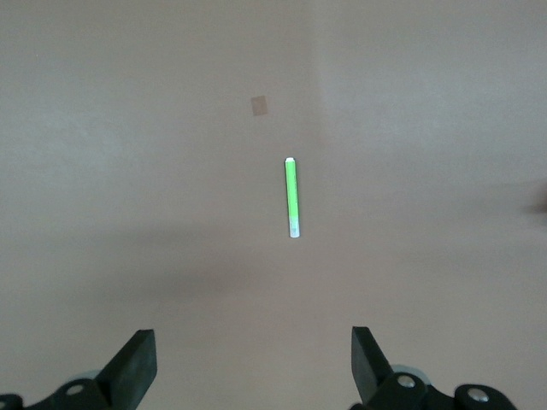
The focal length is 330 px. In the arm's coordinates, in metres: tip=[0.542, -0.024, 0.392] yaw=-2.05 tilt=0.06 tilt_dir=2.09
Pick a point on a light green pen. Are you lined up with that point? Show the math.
Light green pen: pixel (289, 162)
Going straight down, the gripper lands at: (278, 212)
Offset right in the picture ≈ 0.019 m
Offset up in the picture ≈ 0.082 m
Picture right, in the arm's axes = (cos(yaw), sin(yaw)) = (cos(-2.05), sin(-2.05)) = (-0.461, -0.887)
Picture up, in the arm's axes = (-sin(yaw), cos(yaw)) = (0.887, -0.461)
Move = offset right * picture right + offset up * picture up = 0.019 * (-0.461, -0.887) + 0.082 * (0.887, -0.461) = (0.064, -0.055) m
Goal = tip + move = (0.542, -0.024) + (0.064, -0.055) = (0.606, -0.079) m
Length of the move = sqrt(0.064^2 + (-0.055)^2) = 0.084 m
Lined up (within 0.02 m)? 0.084 >= 0.02, so no
